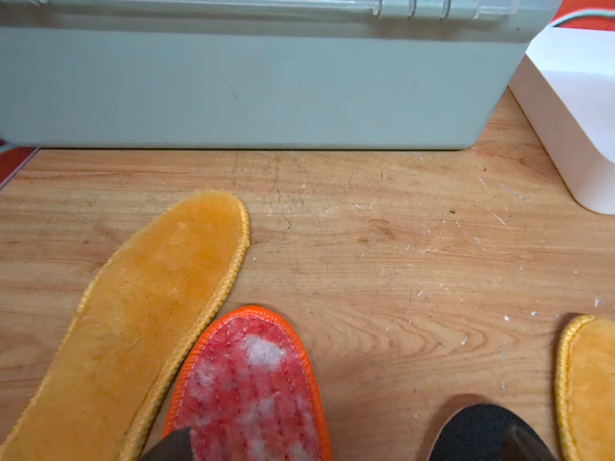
Operator: left or right: which way must the storage box located at (145, 73) be moved to line up with the gripper?
Robot: right
Operator: Hey, if I nudge the gripper 8cm forward, are the fingertips going to end up short of the storage box located at (145, 73)? (Y/N)
Robot: Y
